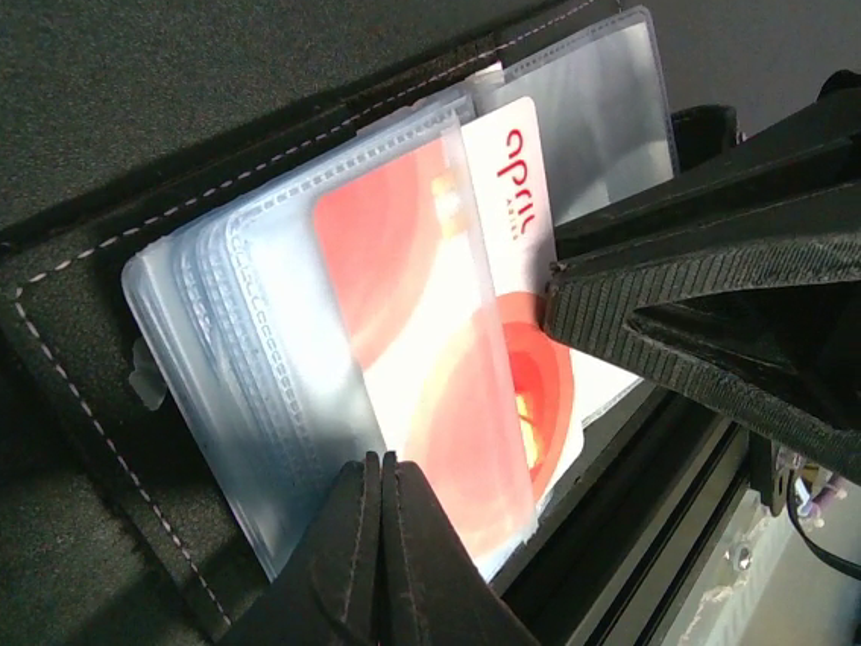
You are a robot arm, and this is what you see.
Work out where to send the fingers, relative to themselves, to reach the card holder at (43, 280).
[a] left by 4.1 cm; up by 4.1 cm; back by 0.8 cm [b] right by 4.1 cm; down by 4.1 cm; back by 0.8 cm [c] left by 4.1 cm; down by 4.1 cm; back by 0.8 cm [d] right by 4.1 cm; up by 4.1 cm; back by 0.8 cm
a

